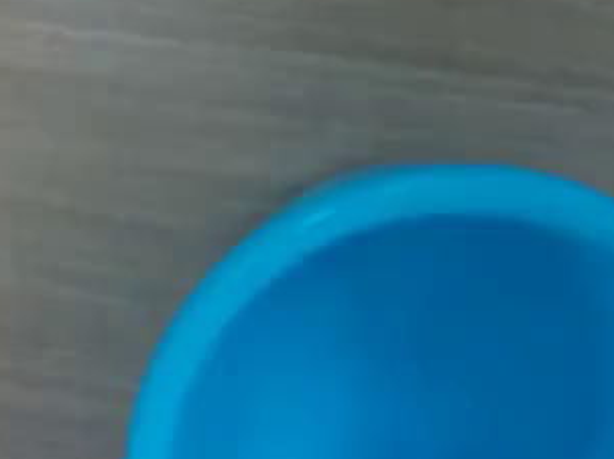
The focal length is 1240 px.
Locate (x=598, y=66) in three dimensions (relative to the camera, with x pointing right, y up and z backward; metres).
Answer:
(0.058, 0.033, -0.251)

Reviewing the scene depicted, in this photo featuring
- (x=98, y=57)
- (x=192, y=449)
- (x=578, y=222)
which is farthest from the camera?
(x=98, y=57)

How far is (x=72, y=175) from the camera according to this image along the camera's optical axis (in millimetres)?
253

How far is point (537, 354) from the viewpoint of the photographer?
0.254 metres

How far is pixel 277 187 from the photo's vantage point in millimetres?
254

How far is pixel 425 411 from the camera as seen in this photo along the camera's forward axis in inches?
10.17

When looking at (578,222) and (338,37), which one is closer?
(578,222)

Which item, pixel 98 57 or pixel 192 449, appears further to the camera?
pixel 98 57

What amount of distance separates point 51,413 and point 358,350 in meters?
0.067

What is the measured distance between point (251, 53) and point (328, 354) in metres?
0.064

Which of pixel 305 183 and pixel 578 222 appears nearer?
pixel 578 222

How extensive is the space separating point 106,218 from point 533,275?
8.7 cm

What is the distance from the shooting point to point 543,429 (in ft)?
0.838

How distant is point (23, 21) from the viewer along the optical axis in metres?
0.247

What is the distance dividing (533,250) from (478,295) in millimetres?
15

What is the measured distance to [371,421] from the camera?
0.259m

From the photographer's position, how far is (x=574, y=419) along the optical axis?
253 millimetres

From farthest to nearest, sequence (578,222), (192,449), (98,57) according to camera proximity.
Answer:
(98,57) → (192,449) → (578,222)

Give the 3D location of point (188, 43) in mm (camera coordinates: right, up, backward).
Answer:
(-24, 37, -249)

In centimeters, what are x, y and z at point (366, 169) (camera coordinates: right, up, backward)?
(1.2, 1.2, -25.4)

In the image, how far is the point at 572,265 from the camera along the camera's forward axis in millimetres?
246

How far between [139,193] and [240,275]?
7.8 cm
